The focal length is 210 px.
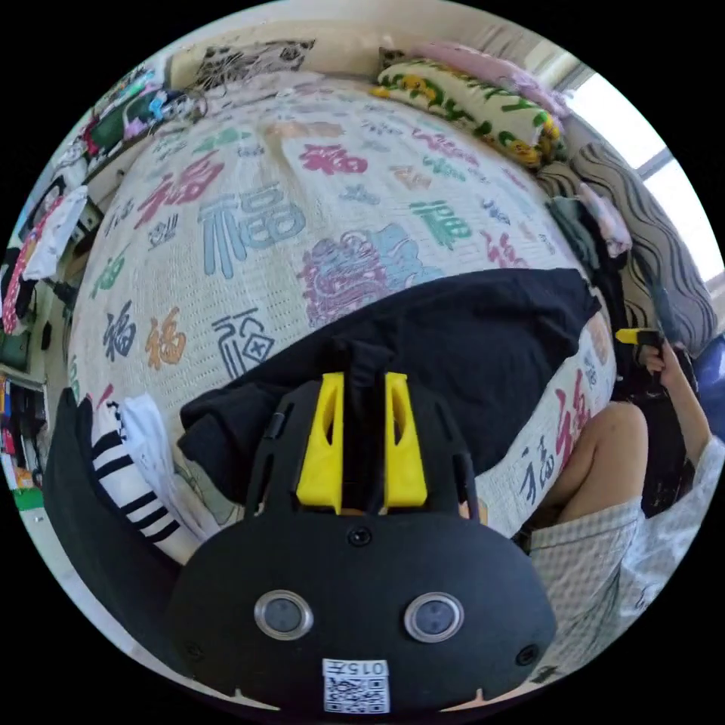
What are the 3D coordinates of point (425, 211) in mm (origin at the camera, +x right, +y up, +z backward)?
(85, 233, -252)

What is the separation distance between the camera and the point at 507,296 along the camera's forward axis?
23.5 cm

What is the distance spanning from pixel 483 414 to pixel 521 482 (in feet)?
0.43

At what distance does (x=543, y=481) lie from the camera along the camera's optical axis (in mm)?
227

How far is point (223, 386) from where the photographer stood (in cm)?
16.5

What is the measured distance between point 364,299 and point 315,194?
0.573 feet

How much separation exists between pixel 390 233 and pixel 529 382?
0.856 ft

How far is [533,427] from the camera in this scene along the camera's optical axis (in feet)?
0.77

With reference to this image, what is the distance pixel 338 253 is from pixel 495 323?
206 mm

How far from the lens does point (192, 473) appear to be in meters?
0.15

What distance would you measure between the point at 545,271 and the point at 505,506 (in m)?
0.40

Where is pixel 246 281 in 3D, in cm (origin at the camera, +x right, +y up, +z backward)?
(-12.3, 9.1, -18.5)

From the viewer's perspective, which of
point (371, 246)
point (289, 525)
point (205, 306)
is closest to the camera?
point (289, 525)

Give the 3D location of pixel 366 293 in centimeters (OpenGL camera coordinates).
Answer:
(-0.1, 7.9, -21.0)

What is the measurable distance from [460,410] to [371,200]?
29.0 cm

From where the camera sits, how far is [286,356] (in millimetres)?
177

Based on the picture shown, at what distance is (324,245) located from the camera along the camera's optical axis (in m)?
0.21

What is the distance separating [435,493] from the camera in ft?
0.20

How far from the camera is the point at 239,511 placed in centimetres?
14.8

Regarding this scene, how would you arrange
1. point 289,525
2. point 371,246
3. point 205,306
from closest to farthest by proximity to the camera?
1. point 289,525
2. point 205,306
3. point 371,246

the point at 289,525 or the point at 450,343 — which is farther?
the point at 450,343
